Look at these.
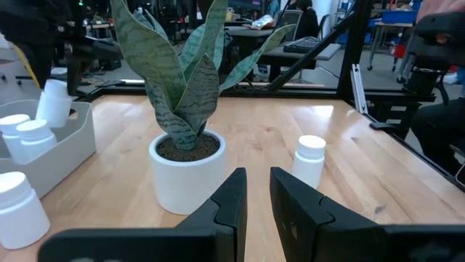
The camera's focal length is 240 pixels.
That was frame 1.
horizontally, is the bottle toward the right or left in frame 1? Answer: Left
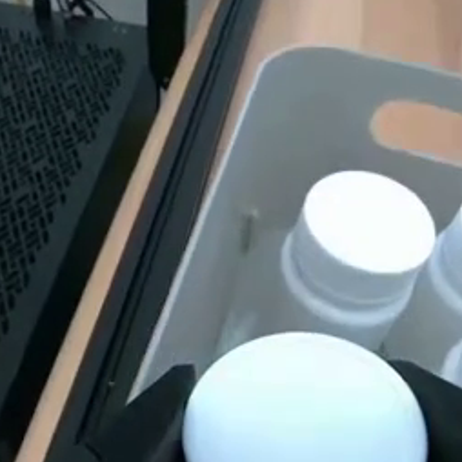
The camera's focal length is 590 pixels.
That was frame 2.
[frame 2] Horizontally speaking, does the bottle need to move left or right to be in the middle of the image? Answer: Left
